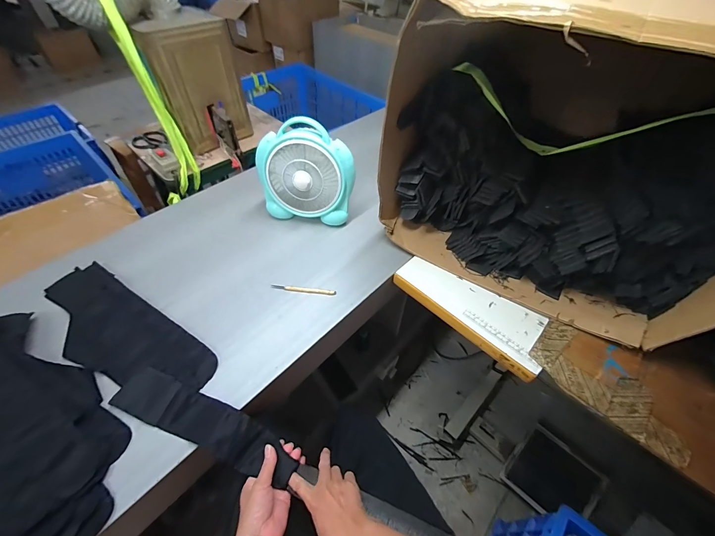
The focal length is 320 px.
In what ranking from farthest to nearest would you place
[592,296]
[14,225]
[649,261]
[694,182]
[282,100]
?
[282,100] > [14,225] > [592,296] > [649,261] > [694,182]

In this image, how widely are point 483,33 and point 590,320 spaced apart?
64.8 centimetres

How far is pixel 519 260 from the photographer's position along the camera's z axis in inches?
26.97

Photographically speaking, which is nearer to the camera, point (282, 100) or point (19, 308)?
point (19, 308)

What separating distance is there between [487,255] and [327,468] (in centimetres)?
54.9

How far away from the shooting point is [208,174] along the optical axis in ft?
3.239

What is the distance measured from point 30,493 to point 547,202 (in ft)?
3.239

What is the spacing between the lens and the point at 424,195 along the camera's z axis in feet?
2.421

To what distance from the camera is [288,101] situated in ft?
6.734

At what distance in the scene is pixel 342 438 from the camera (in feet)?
2.223

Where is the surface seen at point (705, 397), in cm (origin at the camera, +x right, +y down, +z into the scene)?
(61.1, 22.8, 55.6)

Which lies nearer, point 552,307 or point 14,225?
point 552,307

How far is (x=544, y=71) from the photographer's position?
2.687 ft

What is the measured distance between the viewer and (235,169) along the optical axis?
100.1 cm

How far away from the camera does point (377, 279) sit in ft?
2.415

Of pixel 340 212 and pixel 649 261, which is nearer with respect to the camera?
pixel 649 261

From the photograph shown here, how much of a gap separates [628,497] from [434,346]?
77.4 cm

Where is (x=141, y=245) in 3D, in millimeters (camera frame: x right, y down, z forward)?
(-532, -56, 781)

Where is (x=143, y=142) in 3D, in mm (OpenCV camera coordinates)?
(-701, -412, 1039)

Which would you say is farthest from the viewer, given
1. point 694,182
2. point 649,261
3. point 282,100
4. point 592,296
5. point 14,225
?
point 282,100

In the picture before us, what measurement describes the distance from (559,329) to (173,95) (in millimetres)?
1134

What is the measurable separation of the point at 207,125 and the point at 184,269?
50.5 cm

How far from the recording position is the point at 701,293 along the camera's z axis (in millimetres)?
561
